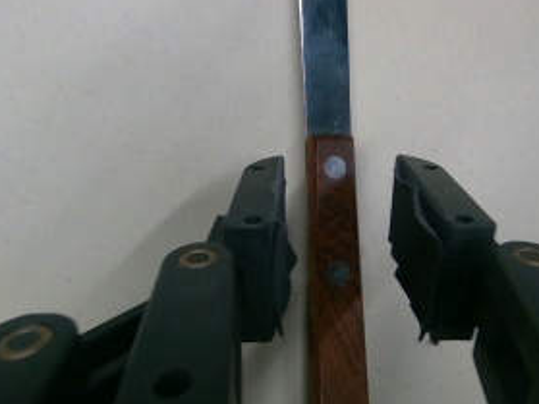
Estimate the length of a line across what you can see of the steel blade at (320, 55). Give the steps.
Actual span: about 1.3 cm
Endpoints: (303, 56), (348, 55)
Span in pixels = sqrt((348 - 303)^2 + (56 - 55)^2) = 45 px
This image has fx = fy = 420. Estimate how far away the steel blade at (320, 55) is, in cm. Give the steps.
Depth = focal length * actual span / span in pixels = 420 * 1.3 / 45 = 12.1 cm
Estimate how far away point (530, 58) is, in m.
0.143
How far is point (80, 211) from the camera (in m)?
0.107
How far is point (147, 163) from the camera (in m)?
0.112
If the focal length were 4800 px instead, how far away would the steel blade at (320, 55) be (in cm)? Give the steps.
Depth = focal length * actual span / span in pixels = 4800 * 1.3 / 45 = 138.7 cm
